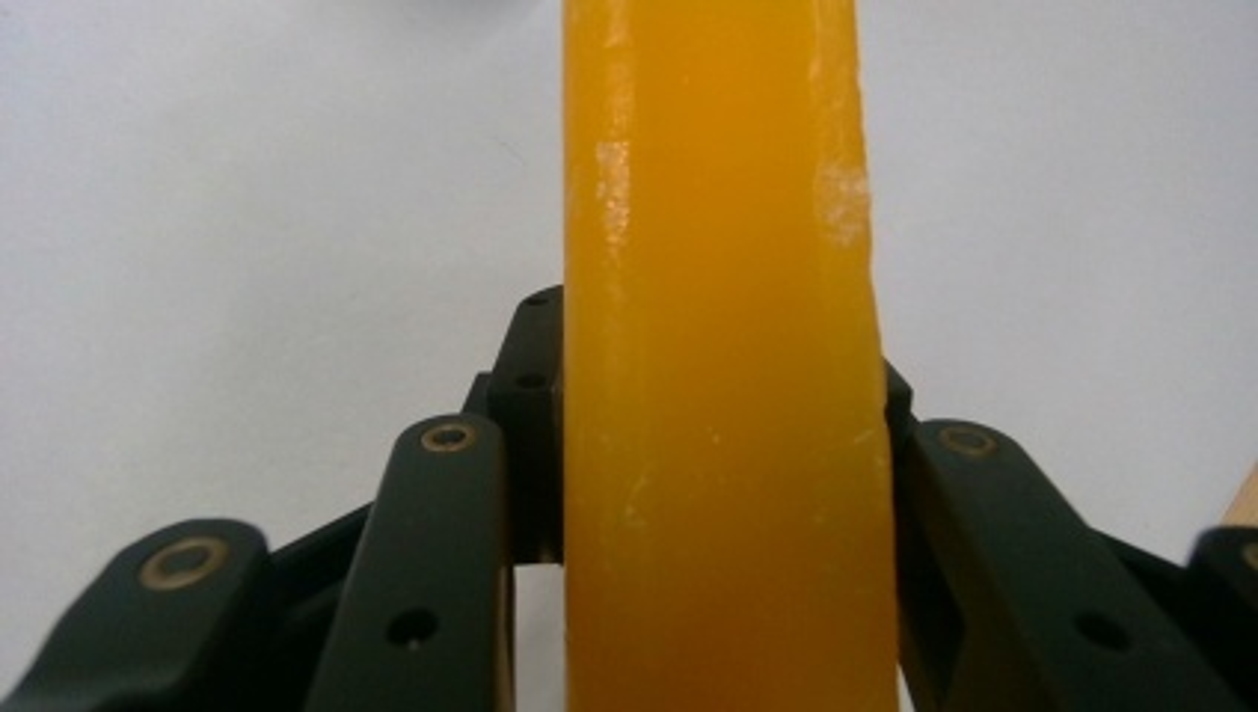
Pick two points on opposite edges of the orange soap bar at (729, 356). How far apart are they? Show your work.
Physical size ≈ 3.6 cm
Opposite edges: (565, 356), (879, 356)
Size in the image = 879 - 565 = 314 px
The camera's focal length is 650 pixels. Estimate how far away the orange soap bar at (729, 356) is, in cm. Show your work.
Depth = focal length * physical size / size in the image = 650 * 3.6 / 314 = 7.5 cm
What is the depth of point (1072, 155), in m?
0.19
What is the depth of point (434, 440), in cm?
7.8
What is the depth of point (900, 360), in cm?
17.5
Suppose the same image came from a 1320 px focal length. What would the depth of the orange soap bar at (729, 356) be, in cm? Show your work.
Depth = focal length * physical size / size in the image = 1320 * 3.6 / 314 = 15.1 cm
